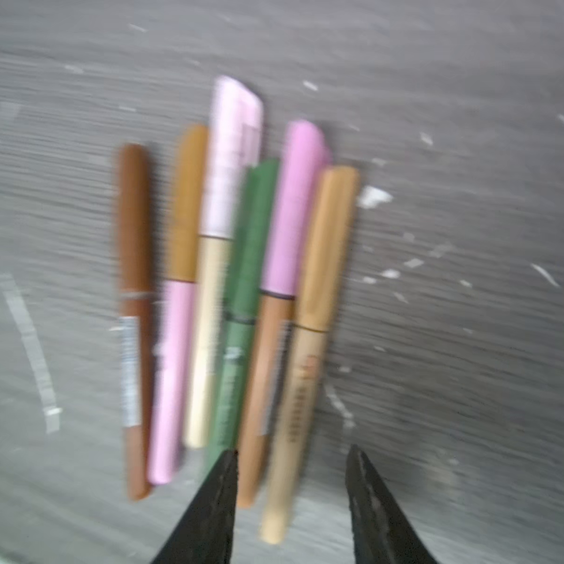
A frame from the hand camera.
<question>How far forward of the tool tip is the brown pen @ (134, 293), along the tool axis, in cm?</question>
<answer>~5.5 centimeters</answer>
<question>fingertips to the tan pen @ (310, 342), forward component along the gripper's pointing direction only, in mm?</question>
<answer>~32 millimeters</answer>
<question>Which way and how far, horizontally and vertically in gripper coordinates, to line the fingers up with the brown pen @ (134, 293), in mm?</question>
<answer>Left 66 millimeters; up 25 millimeters</answer>
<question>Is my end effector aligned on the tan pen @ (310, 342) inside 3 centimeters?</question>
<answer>Yes</answer>
